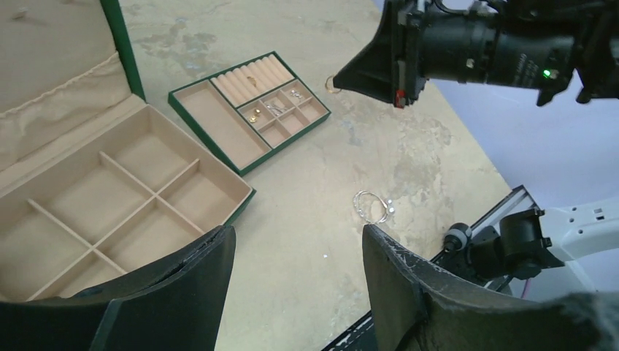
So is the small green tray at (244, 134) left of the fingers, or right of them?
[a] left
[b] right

[a]

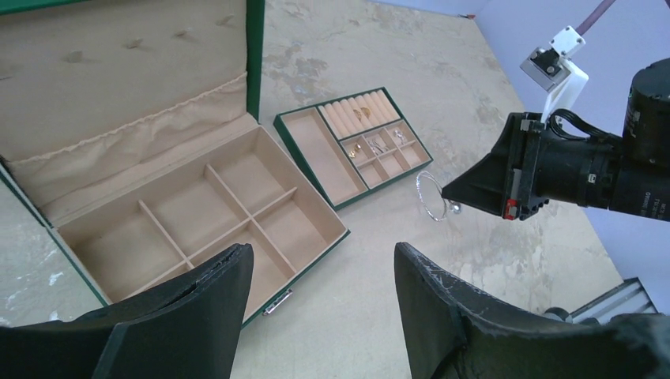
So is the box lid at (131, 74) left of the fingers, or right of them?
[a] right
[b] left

[b]

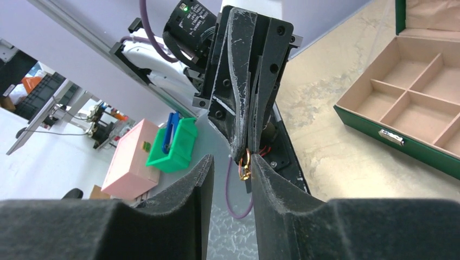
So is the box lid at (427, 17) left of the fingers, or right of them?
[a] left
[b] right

[b]

